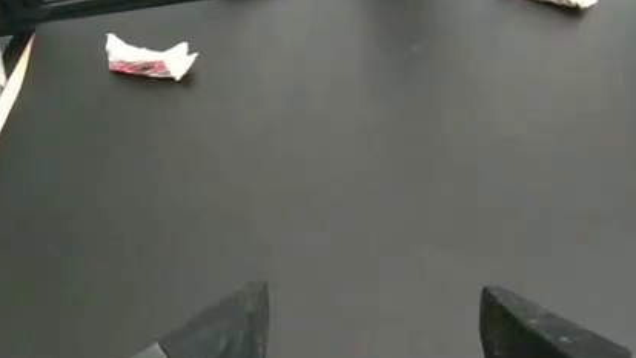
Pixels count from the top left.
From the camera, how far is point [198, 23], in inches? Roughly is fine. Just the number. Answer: 18
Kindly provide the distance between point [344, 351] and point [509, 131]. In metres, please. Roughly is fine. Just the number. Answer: 0.17
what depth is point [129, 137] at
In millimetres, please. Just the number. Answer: 355
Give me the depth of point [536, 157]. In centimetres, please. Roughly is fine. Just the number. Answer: 29
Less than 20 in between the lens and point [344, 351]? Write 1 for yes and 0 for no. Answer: 1
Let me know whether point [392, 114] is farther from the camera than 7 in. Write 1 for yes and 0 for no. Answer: 1
